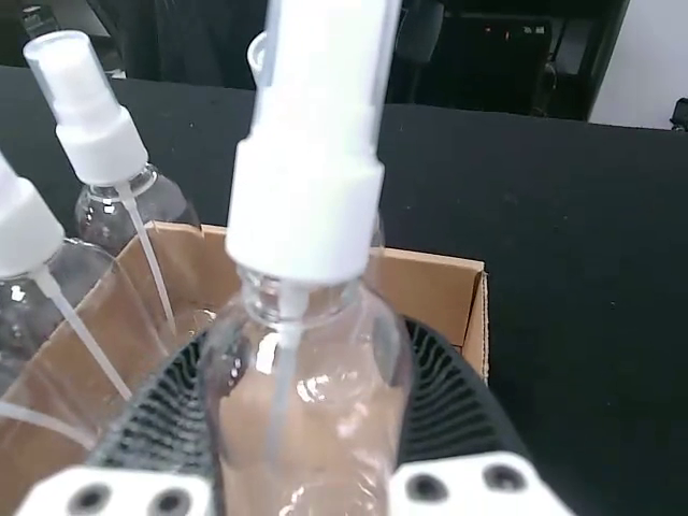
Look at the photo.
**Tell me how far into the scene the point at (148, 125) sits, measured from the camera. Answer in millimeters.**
419 mm.

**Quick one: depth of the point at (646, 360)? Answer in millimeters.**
218 mm.

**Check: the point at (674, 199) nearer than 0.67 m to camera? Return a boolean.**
True

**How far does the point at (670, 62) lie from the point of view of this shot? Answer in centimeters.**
126.0 cm.

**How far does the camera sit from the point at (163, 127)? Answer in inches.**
16.2 in.

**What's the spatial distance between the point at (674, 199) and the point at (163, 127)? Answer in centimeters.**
37.6 cm.

